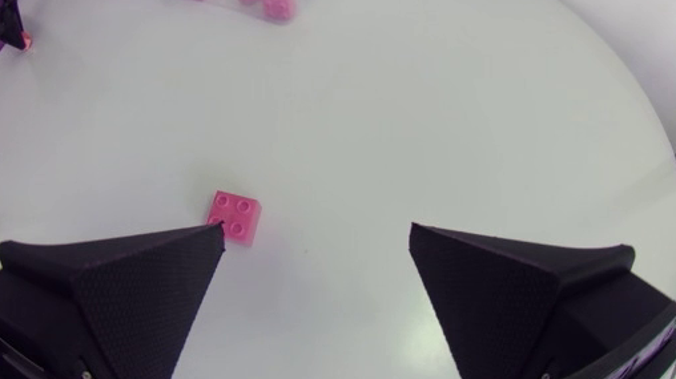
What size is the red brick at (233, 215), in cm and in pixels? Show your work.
Real span ≈ 3.0 cm
Edge pixels: (227, 239), (238, 196)
Span in the image = sqrt((238 - 227)^2 + (239 - 196)^2) = 44 px
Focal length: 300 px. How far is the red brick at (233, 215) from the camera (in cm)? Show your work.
Depth = focal length * real span / span in the image = 300 * 3.0 / 44 = 20.5 cm
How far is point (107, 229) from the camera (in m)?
0.206
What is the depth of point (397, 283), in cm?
19.9
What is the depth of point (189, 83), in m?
0.271
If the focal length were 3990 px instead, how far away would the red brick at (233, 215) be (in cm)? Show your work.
Depth = focal length * real span / span in the image = 3990 * 3.0 / 44 = 272.0 cm
